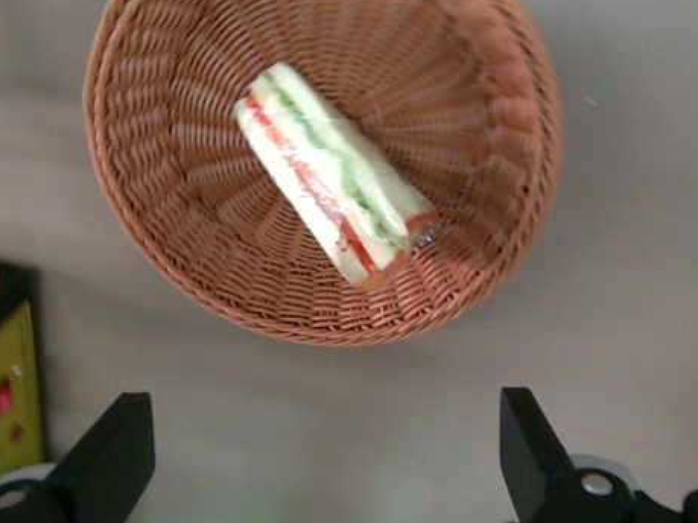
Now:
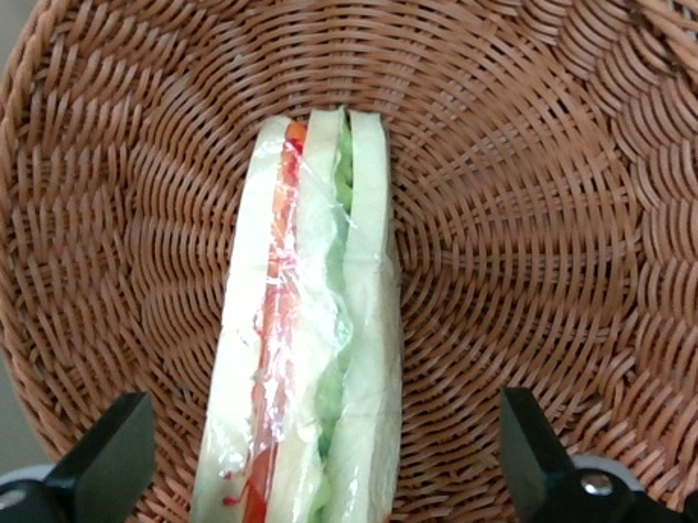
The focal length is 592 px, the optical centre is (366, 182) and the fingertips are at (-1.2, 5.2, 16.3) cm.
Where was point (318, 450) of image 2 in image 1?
[361, 207]
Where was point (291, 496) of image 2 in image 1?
[363, 228]
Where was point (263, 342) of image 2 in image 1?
[310, 191]
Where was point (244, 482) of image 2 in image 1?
[344, 240]
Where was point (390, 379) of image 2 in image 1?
[371, 162]
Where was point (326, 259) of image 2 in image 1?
[307, 140]
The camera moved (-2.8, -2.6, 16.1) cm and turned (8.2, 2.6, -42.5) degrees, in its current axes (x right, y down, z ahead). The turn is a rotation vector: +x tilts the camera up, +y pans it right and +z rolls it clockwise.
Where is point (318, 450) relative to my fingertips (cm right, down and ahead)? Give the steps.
In image 1: (361, 207)
Lens distortion: small
With the camera's turn undone = (361, 207) rotated by (-8.2, -2.6, 42.5) degrees = (290, 266)
Disparity in y = 266 - 450 = -184 px
Pixels from centre = 266 - 182 = 84 px
Depth = (focal length * move down - pixels from centre * move ahead) / disparity = (592 * (-2.6) - 84 * 16.1) / (-184) = (-1539.2 - 1352.4) / (-184) = -2891.6 / (-184) = 15.7 cm
Right of the camera = (x - centre x) * depth / focal length = (318 - 366) * 15.7 / 592 = -1.3 cm
Down from the camera = (y - centre y) * depth / focal length = (450 - 182) * 15.7 / 592 = 7.1 cm
From the fingertips = (right, down, depth) - fingertips = (-1.3, 7.1, 15.7) - (-1.2, 5.2, 16.3) = (-0.1, 1.9, -0.6) cm
Between the fingers? no
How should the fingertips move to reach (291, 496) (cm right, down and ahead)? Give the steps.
In image 1: (363, 228)
Lens distortion: small
With the camera's turn undone = (363, 228) rotated by (-8.2, -2.6, 42.5) degrees = (277, 283)
Disparity in y = 283 - 496 = -213 px
Pixels from centre = 283 - 182 = 101 px
Depth = (focal length * move down - pixels from centre * move ahead) / disparity = (592 * (-2.6) - 101 * 16.1) / (-213) = (-1539.2 - 1626.1) / (-213) = -3165.3 / (-213) = 14.9 cm
Right of the camera = (x - centre x) * depth / focal length = (291 - 366) * 14.9 / 592 = -1.9 cm
Down from the camera = (y - centre y) * depth / focal length = (496 - 182) * 14.9 / 592 = 7.9 cm
From the fingertips = (right, down, depth) - fingertips = (-1.9, 7.9, 14.9) - (-1.2, 5.2, 16.3) = (-0.7, 2.7, -1.4) cm
Between the fingers? no
